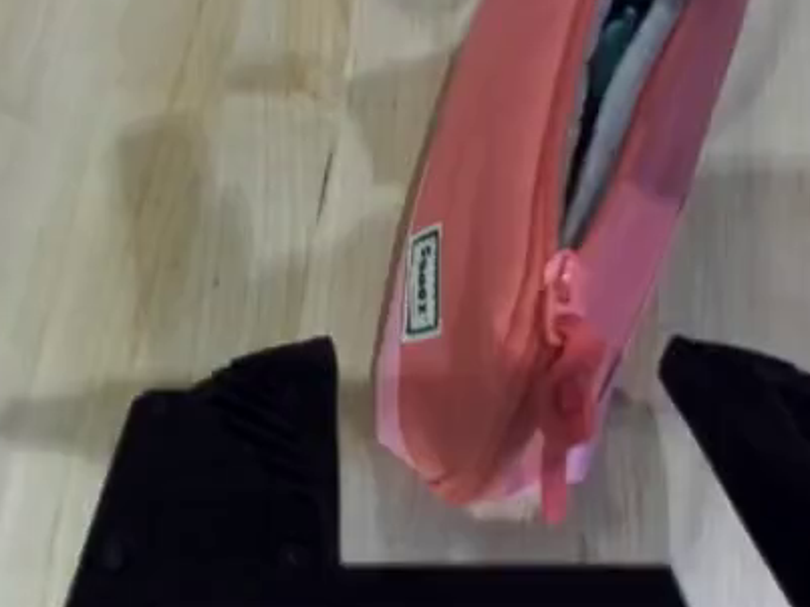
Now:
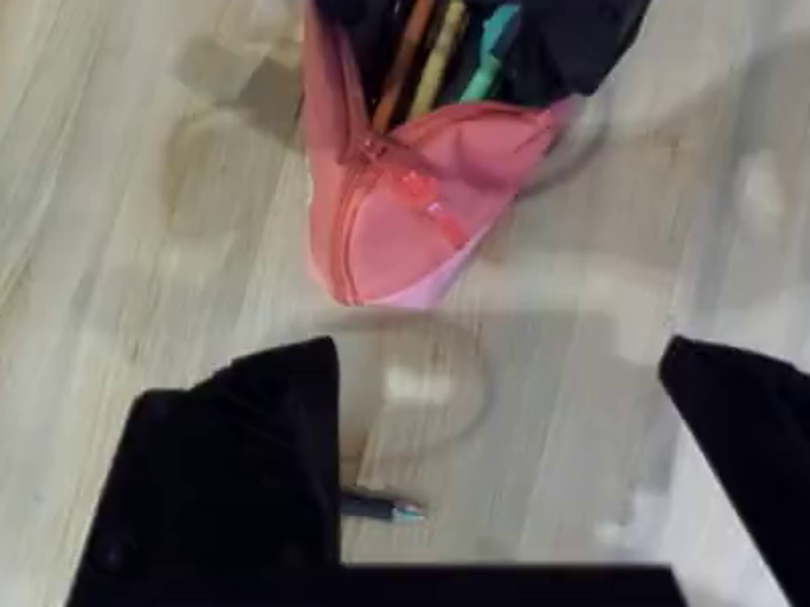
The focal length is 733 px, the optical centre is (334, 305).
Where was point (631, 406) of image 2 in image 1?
out of view
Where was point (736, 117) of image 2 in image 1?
out of view
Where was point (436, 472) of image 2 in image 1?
out of view
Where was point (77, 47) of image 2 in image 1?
out of view
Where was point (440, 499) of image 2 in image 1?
out of view
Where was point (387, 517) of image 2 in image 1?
out of view
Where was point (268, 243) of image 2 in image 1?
hidden
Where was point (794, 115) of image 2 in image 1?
out of view
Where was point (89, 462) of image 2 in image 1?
out of view
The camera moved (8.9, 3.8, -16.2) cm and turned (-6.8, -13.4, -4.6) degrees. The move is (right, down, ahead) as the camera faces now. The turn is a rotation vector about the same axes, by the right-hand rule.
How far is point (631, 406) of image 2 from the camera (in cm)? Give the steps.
Match in image 1: out of view, so can't triangulate
Depth ~ 39.0 cm
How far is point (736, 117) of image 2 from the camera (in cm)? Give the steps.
Match in image 1: out of view, so can't triangulate
Depth ~ 39.9 cm
